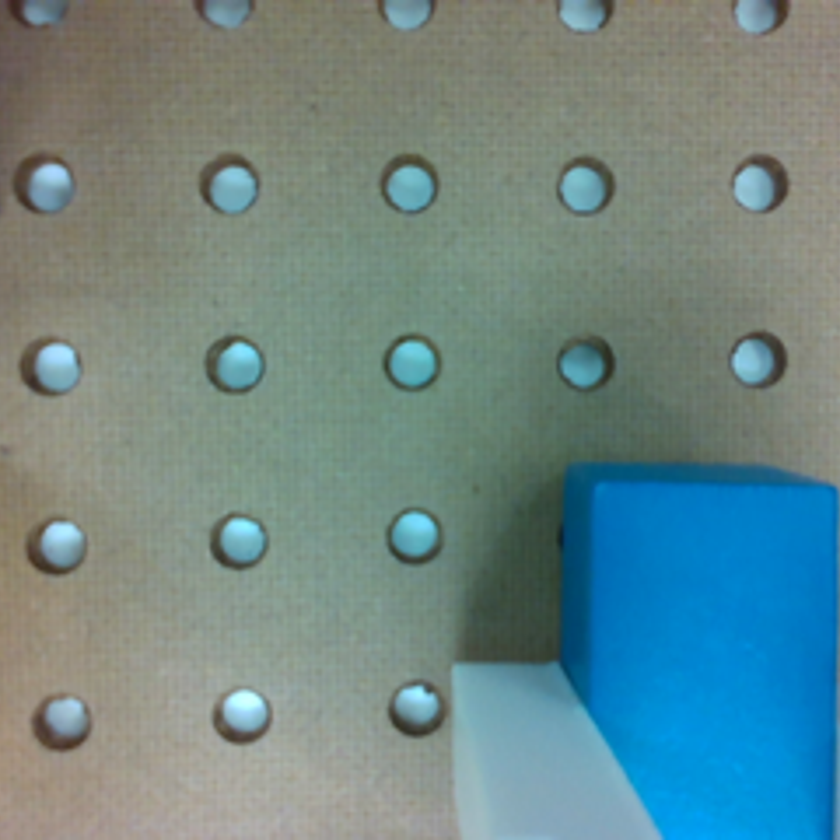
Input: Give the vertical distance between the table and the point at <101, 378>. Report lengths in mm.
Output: 0 millimeters
